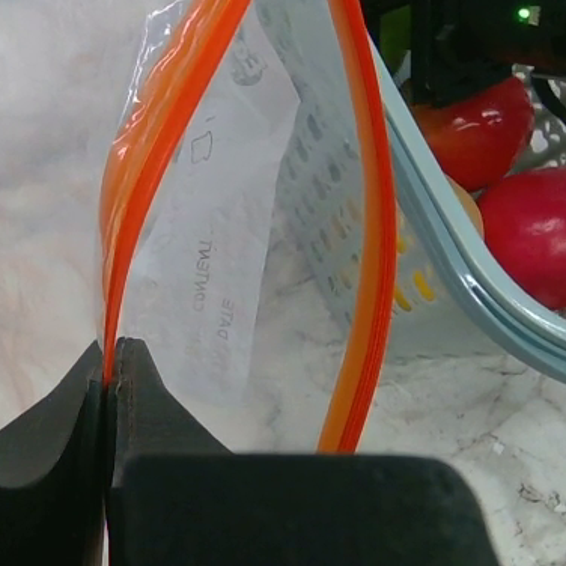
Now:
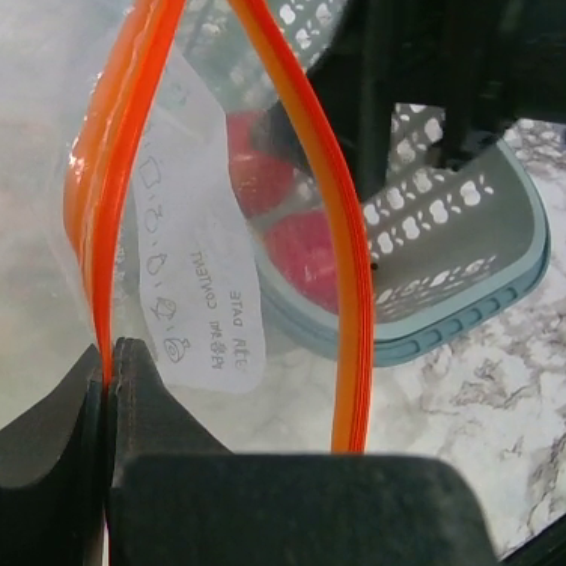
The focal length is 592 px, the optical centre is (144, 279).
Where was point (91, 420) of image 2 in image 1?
on the gripper
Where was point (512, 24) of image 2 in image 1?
moved
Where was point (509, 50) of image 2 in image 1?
moved
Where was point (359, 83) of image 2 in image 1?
moved
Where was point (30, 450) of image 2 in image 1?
on the gripper
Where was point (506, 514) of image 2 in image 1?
out of view
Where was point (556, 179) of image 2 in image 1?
out of view
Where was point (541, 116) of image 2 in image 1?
moved
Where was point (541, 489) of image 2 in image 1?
out of view
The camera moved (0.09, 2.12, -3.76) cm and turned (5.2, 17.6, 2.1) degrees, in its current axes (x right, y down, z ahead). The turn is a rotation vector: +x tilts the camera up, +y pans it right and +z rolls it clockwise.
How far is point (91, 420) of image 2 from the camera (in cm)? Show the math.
Same point in image 1: it moves with the camera, so can't triangulate
Depth: about 9.3 cm
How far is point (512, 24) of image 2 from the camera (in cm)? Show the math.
Same point in image 1: it moved, so can't triangulate
Depth: about 21.0 cm
